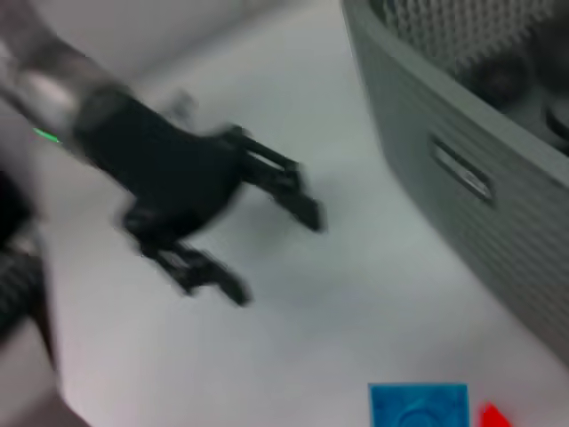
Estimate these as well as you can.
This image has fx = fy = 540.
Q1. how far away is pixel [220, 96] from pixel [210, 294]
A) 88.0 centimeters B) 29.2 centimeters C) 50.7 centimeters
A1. B)

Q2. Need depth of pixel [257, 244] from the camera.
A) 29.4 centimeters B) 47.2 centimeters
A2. B)

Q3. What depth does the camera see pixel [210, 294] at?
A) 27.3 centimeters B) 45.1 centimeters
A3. B)

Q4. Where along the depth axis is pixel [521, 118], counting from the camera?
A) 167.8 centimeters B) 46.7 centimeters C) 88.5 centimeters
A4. B)

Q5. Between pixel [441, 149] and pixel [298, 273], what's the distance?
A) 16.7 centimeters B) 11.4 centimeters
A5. A)

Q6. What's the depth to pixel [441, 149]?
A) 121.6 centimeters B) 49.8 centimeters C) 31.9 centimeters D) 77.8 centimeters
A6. C)

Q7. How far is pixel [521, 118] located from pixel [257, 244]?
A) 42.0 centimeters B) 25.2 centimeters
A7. B)

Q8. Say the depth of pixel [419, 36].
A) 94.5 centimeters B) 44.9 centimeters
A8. B)

